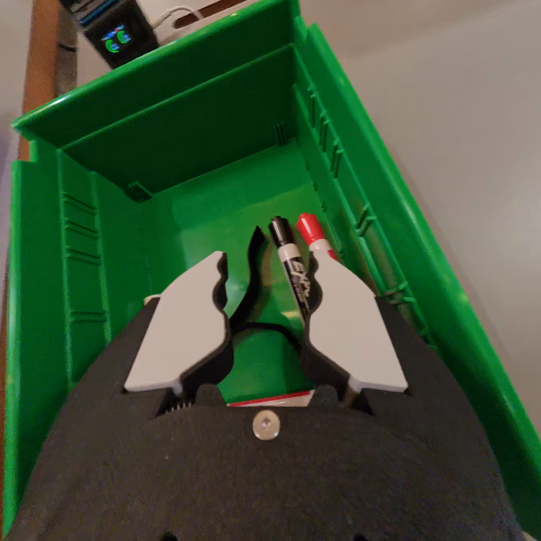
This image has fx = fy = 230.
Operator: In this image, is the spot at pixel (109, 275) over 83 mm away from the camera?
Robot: yes
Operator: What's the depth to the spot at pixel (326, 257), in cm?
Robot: 11.9 cm from the camera.
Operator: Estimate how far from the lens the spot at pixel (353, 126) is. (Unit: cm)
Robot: It's 11.7 cm away.
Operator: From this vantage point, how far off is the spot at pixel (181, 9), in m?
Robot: The spot at pixel (181, 9) sits about 0.298 m away.
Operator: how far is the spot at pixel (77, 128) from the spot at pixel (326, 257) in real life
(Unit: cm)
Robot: approx 21.0 cm
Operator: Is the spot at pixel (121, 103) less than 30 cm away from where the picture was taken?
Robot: yes
